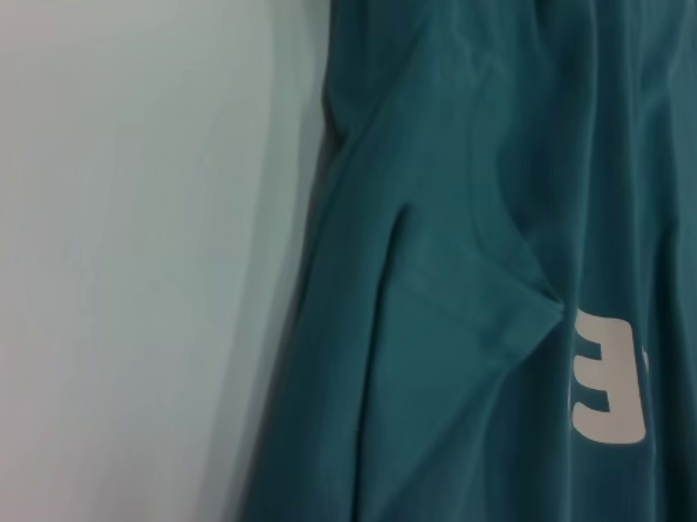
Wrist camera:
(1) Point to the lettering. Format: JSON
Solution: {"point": [606, 383]}
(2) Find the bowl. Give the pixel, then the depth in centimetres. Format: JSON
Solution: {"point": null, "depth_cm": null}
